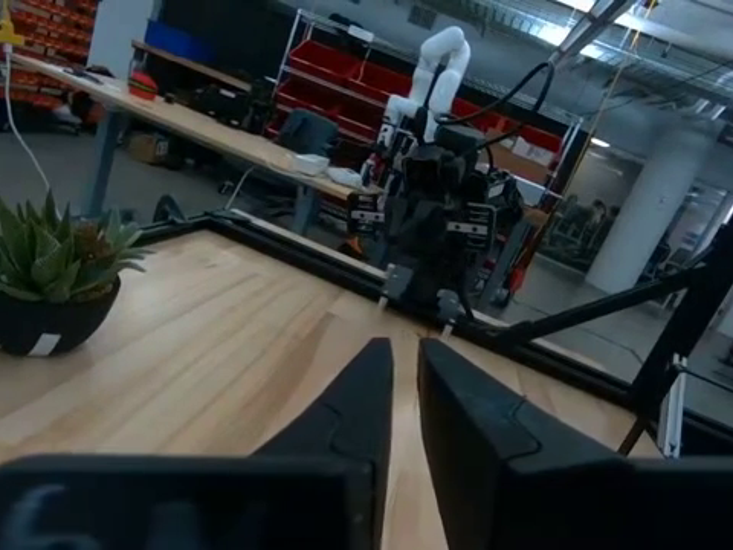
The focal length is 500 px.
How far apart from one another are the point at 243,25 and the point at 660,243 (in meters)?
4.29

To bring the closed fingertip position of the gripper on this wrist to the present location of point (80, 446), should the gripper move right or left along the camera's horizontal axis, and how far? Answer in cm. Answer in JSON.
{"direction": "left", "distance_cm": 19.0}

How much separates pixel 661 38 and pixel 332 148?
2.78 m

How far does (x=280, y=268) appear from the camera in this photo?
29.65 inches

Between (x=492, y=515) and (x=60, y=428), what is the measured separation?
1.094ft

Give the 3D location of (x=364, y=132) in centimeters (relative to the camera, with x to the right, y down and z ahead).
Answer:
(-1.8, -111.9, 389.1)

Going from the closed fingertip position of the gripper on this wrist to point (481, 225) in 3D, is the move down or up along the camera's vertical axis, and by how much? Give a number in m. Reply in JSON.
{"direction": "up", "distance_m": 0.079}

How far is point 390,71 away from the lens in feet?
13.14

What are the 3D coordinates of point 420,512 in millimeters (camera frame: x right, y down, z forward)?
(41, 177, 366)

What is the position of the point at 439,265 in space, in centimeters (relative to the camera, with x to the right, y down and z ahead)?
(11.0, -1.5, 75.3)

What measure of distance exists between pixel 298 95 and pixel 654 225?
343.9 centimetres

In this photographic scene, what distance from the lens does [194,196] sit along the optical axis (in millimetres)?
3886

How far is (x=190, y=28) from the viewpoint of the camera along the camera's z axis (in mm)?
4267

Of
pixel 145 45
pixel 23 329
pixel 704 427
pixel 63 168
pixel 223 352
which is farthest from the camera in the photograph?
pixel 145 45

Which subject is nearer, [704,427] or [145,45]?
[704,427]

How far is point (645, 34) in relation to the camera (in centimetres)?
398.9

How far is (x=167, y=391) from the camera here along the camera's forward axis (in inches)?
15.22

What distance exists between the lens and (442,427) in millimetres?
89

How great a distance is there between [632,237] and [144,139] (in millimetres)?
4448

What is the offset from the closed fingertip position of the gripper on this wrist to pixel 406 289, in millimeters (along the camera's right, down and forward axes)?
(52, 2, 656)

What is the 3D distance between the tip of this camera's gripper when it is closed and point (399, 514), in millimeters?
291

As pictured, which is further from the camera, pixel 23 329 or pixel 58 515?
pixel 23 329

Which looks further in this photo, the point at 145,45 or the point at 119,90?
the point at 145,45

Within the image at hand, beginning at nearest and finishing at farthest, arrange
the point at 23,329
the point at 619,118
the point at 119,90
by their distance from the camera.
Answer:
1. the point at 23,329
2. the point at 119,90
3. the point at 619,118

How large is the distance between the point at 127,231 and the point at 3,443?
0.18m

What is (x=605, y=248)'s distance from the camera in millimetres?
4730

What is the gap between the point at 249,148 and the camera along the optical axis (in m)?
2.26
